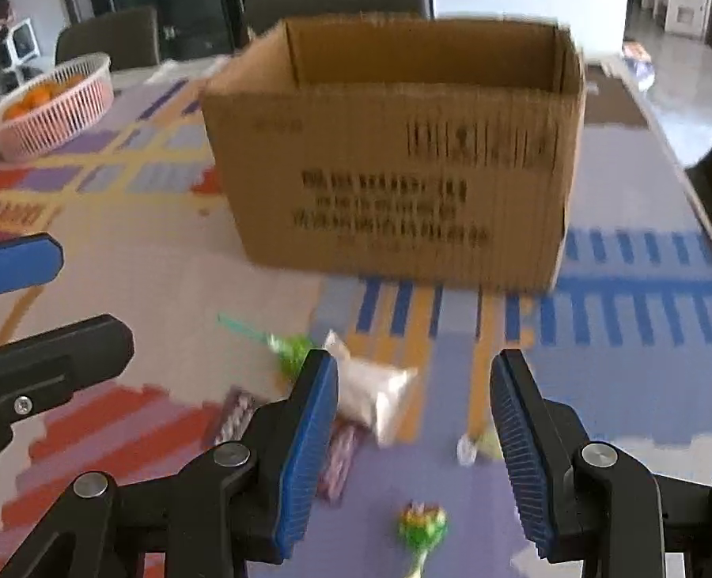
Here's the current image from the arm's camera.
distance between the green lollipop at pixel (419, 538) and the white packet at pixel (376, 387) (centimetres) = 8.9
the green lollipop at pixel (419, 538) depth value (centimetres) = 21.5
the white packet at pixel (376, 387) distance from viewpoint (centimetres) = 27.2
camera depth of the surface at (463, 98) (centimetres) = 23.2
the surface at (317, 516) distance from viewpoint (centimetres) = 24.8
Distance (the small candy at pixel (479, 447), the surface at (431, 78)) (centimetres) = 28.6
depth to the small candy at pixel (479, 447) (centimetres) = 25.3
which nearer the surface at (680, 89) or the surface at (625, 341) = surface at (625, 341)
